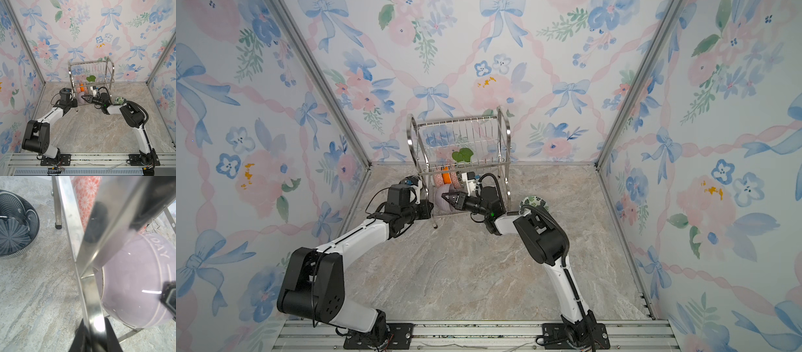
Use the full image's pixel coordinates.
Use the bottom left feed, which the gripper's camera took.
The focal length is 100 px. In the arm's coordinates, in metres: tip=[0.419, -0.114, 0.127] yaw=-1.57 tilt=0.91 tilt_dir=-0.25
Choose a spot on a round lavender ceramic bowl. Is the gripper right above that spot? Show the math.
Round lavender ceramic bowl: pixel (133, 282)
Where the gripper would land: (95, 323)
Gap right in the picture: about 0.024 m
Gap up in the picture: about 0.031 m
Picture right, in the arm's axes = (cos(yaw), sin(yaw)) = (cos(-1.57), sin(-1.57)) = (0.001, -1.000)
Picture up, in the arm's axes = (-sin(yaw), cos(yaw)) = (1.000, 0.001)
Move = gap right * picture right + gap up * picture up = 0.024 * (0.001, -1.000) + 0.031 * (1.000, 0.001) = (0.031, -0.024) m
New position = tip + move = (0.419, -0.114) + (0.031, -0.024) = (0.450, -0.138) m
Distance to move = sqrt(0.031^2 + (-0.024)^2) = 0.039 m
Lined up (within 0.02 m)? 0.039 >= 0.02, so no
